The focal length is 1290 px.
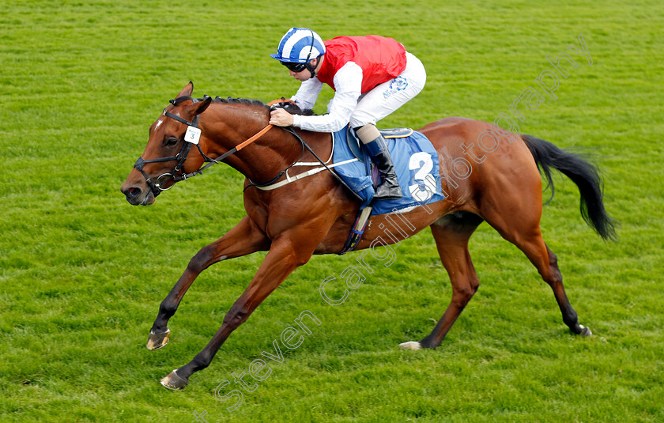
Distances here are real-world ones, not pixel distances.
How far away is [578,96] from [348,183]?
16.1 meters

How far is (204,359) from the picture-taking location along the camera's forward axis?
8812 millimetres

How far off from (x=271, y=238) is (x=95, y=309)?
7.65 feet

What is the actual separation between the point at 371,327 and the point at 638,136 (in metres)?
11.1

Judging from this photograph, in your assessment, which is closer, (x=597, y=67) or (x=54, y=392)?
(x=54, y=392)

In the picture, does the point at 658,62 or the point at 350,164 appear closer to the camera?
the point at 350,164

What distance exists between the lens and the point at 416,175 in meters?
9.96

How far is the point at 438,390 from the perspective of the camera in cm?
912

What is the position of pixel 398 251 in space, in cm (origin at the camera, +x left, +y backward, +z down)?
(-72, -1410, 44)

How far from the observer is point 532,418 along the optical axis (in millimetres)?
8523

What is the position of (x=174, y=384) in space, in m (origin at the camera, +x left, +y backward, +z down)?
(1.07, -8.73, 1.17)

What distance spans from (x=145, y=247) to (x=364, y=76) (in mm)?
4672

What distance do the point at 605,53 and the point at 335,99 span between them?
21609 millimetres

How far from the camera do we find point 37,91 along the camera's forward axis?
20.8 m

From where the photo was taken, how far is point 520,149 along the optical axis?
10844mm

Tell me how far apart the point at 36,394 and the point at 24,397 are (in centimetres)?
12

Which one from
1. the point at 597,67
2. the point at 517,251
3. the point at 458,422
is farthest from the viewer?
the point at 597,67

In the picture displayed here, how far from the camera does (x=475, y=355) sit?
1026cm

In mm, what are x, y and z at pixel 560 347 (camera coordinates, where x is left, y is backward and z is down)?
(-1850, -10469, 1103)

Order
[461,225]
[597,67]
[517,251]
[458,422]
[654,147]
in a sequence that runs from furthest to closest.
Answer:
[597,67], [654,147], [517,251], [461,225], [458,422]

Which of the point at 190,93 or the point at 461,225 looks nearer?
the point at 190,93

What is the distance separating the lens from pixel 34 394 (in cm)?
844

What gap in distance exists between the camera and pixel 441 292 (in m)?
12.5
